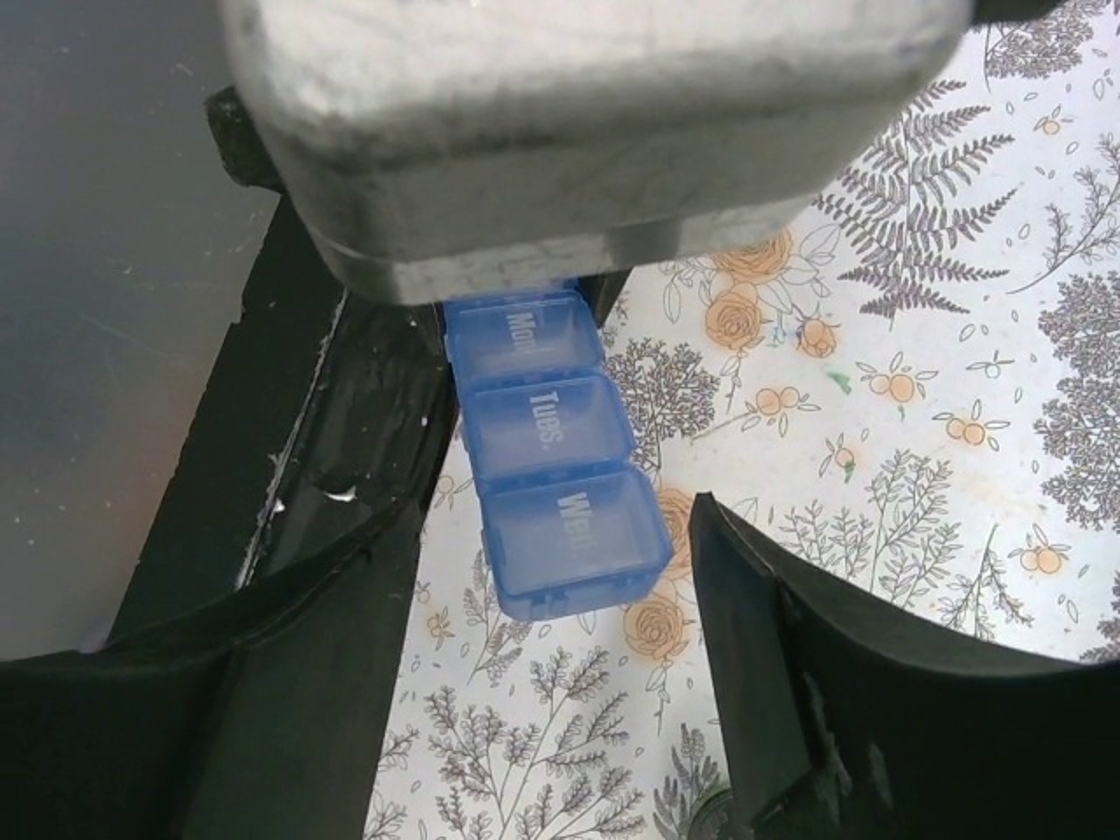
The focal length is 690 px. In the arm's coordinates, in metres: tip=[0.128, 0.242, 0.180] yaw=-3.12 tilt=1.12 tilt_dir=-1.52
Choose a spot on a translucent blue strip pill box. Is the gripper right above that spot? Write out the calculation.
Translucent blue strip pill box: pixel (573, 525)
Spot straight below the gripper: (556, 518)
Offset right in the image ~ 0.004 m
Offset up in the image ~ -0.002 m
Image right, in the arm's axes = (cos(yaw), sin(yaw)) = (cos(-3.12), sin(-3.12)) = (-1.000, -0.022)
Image up, in the arm's axes = (-sin(yaw), cos(yaw)) = (0.022, -1.000)
Move = offset right * image right + offset up * image up = 0.004 * (-1.000, -0.022) + (-0.002) * (0.022, -1.000) = (-0.004, 0.002) m
New position = tip + move = (0.128, 0.242) + (-0.004, 0.002) = (0.124, 0.244) m
Length of the move = sqrt((-0.004)**2 + 0.002**2) = 0.004 m
Lined up (within 0.02 m)? 0.004 < 0.02, so yes
